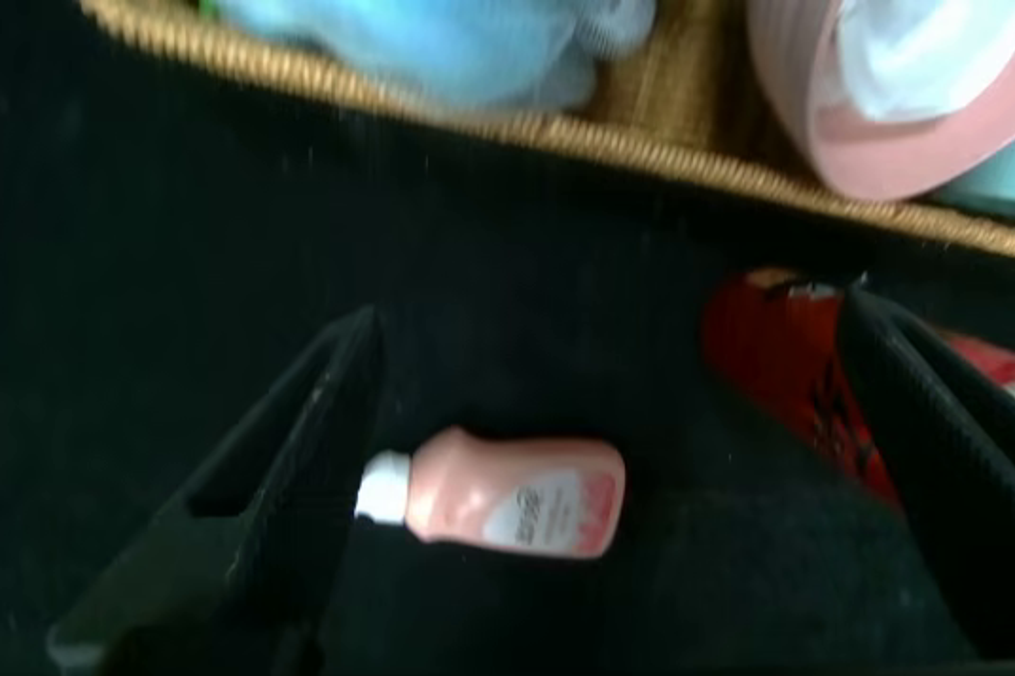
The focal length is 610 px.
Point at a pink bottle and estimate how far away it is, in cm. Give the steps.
Pixel: (523, 495)
Endpoints: (484, 547), (496, 441)
Size in the image = √((496 - 484)² + (547 - 441)²) = 107 px
True size ≈ 4.6 cm
Distance = focal length × true size / size in the image = 610 × 4.6 / 107 = 26.2 cm
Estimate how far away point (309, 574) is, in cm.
8.4
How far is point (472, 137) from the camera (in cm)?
24.9
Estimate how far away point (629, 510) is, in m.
0.314
